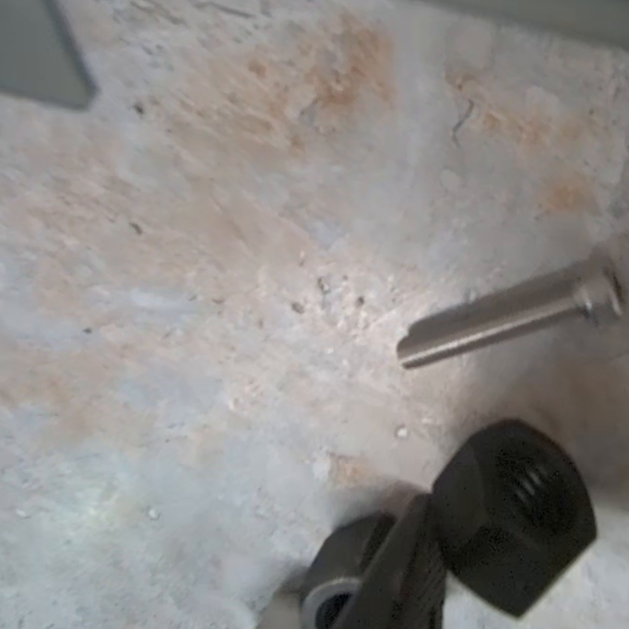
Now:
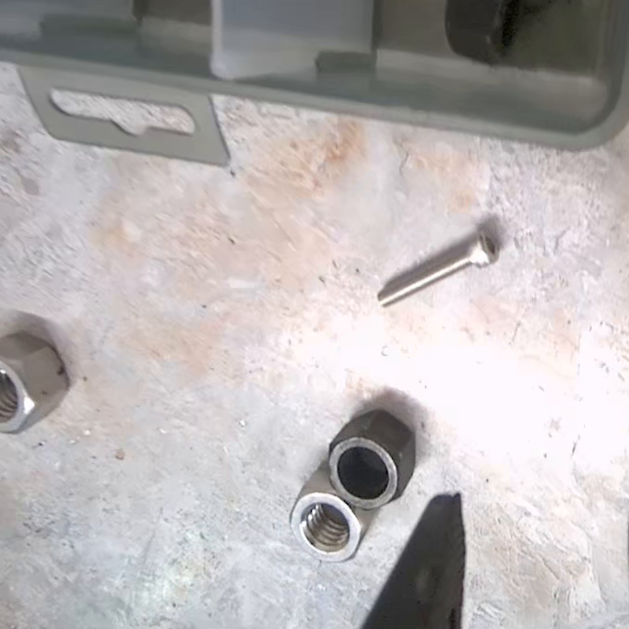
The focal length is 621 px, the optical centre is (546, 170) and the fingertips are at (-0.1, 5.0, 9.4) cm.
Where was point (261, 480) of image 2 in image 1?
[181, 599]
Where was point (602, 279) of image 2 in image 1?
out of view
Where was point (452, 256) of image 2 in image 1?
[541, 298]
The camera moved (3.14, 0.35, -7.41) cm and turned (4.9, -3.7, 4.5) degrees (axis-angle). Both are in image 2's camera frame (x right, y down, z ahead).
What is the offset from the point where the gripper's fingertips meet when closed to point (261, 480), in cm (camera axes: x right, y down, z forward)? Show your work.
In image 1: (181, 599)
Lens distortion: small
With the camera's turn undone = (181, 599) rotated by (-4.9, 3.7, -4.5) degrees = (248, 693)
Parallax in y = 693 - 480 = 213 px
Pixels from centre = 693 - 170 = 523 px
Depth = (focal length · move down - pixels from centre · move ahead) / parallax = (621 · 0.35 - 523 · (-7.41)) / 213 = (217.35 - (-3875.43)) / 213 = 4092.78 / 213 = 19.2 cm
Right of the camera ≈ -8.8 cm
Down from the camera ≈ 8.9 cm
Offset = (right, down, depth) - fingertips = (-8.8, 8.9, 19.2) - (-0.1, 5.0, 9.4) = (-8.7, 3.9, 9.8) cm
Between the fingers? no
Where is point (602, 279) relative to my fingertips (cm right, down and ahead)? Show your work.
In image 1: out of view, so can't triangulate
Depth by eye ≈ 16.0 cm
Right of the camera ≈ 1.4 cm
Down from the camera ≈ 2.6 cm
Offset = (right, down, depth) - fingertips = (1.4, 2.6, 16.0) - (-0.1, 5.0, 9.4) = (1.5, -2.4, 6.6) cm
Between the fingers? no
